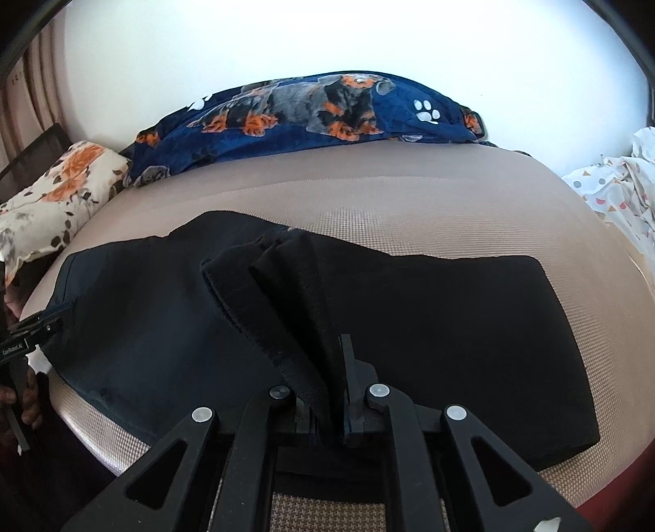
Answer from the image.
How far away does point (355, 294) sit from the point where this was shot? 18.0 centimeters
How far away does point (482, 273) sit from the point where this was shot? 17.6 centimeters
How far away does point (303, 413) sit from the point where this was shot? 7.4 centimeters
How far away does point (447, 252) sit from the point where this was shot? 21.5 centimeters
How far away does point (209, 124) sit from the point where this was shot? 43.0 centimeters
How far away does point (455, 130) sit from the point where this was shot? 41.9 centimeters
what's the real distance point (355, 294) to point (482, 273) 10.7 centimeters
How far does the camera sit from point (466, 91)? 42.1 centimeters
